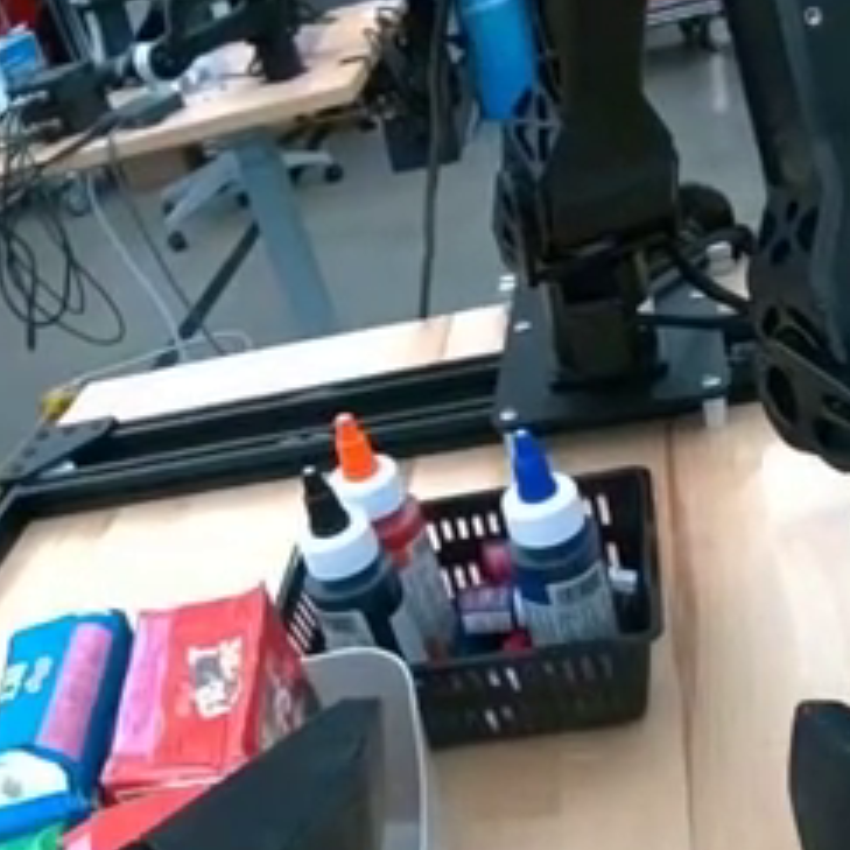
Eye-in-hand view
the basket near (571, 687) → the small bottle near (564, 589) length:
40 mm
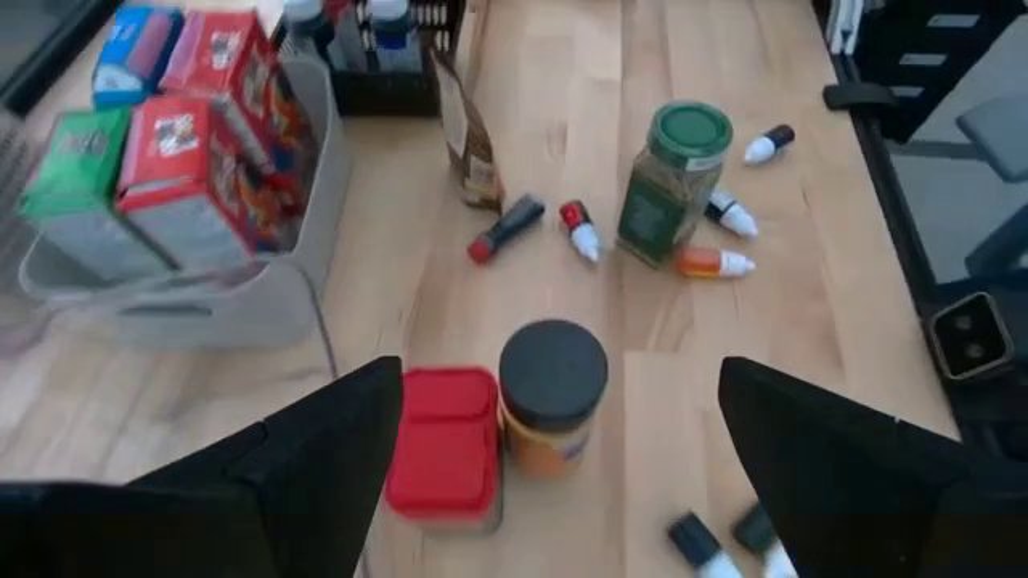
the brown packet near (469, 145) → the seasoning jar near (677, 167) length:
135 mm
